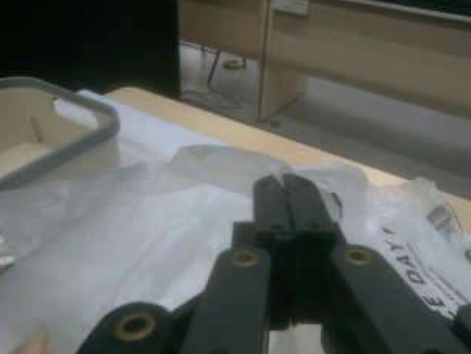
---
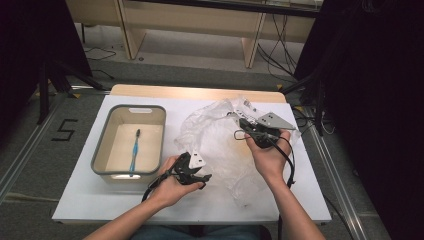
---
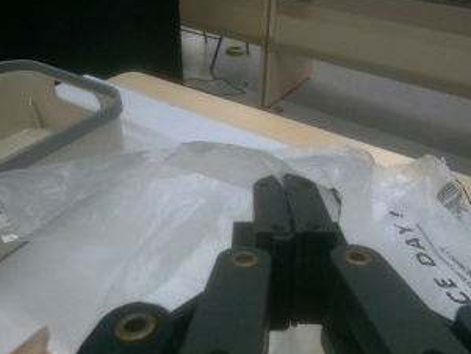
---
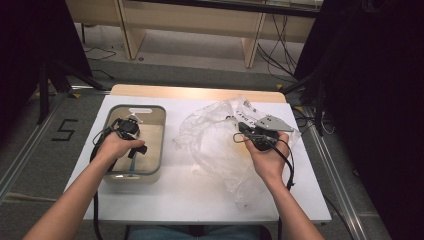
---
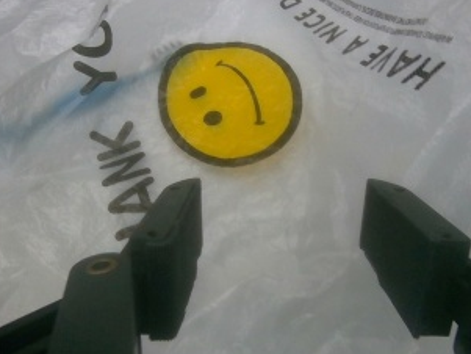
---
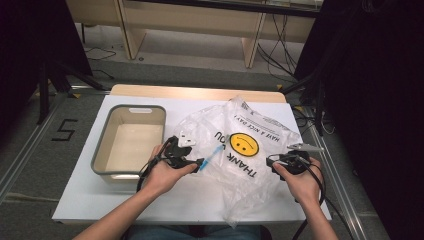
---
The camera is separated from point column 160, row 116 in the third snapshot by 49.9 cm.
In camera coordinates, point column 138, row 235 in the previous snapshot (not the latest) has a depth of 7.4 cm.
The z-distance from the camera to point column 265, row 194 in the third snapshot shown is 9.8 cm.
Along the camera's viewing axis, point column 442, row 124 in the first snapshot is 209.1 cm out.
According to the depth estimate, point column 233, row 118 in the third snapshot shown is 52.4 cm from the camera.
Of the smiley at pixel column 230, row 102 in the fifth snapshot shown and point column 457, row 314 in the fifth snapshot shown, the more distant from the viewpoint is the smiley at pixel column 230, row 102 in the fifth snapshot shown.
